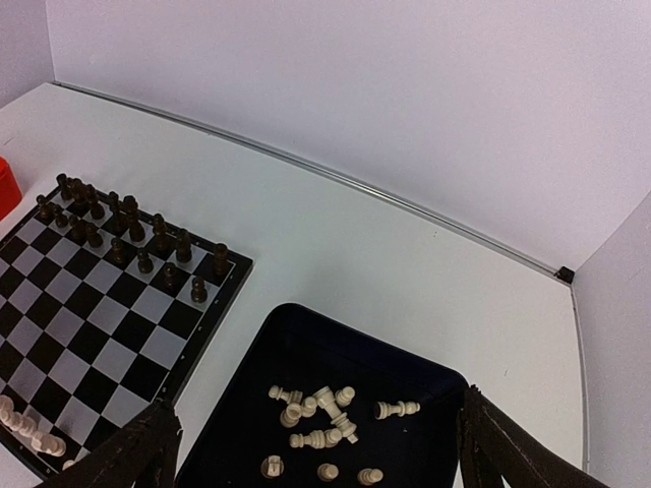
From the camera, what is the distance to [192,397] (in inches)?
10.41

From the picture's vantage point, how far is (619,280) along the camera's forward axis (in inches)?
14.94

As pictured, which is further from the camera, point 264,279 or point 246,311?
point 264,279

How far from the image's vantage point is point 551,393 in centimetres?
33.1

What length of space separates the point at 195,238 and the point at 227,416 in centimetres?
18.7

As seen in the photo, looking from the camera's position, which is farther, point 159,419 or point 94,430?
point 94,430

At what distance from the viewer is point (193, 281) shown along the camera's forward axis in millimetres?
296

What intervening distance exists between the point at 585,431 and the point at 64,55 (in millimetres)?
1114

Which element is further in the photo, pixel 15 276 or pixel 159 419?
pixel 15 276

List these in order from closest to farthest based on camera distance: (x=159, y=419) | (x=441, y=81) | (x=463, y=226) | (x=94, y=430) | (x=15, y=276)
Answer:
(x=159, y=419) → (x=94, y=430) → (x=15, y=276) → (x=441, y=81) → (x=463, y=226)

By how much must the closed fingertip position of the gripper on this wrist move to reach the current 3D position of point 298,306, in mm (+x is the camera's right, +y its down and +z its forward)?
(-15, -2, 187)

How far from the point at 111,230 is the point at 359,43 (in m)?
0.37

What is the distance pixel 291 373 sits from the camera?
0.30m

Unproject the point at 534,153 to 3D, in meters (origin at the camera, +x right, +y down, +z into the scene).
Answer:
(0.298, -0.126, 0.408)

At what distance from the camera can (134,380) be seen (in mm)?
247

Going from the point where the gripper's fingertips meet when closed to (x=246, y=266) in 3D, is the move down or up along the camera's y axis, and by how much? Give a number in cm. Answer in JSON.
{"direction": "up", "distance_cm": 2.9}

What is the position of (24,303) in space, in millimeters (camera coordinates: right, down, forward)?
(-287, 58, 255)

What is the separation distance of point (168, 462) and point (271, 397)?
20.8cm

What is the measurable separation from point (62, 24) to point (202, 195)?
55.1 centimetres

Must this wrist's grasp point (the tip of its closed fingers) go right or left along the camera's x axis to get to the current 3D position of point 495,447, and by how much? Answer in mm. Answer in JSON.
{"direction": "right", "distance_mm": 44}

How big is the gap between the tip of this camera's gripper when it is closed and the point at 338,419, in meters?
0.20

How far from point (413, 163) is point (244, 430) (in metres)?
0.41

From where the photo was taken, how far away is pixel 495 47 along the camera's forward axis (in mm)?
339

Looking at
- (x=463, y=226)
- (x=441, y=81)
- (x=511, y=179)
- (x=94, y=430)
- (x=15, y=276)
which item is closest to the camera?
(x=94, y=430)

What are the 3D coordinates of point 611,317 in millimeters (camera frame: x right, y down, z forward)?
(417, 104, 368)

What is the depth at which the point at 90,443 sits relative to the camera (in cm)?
20.1

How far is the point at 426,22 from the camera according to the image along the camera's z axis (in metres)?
0.35
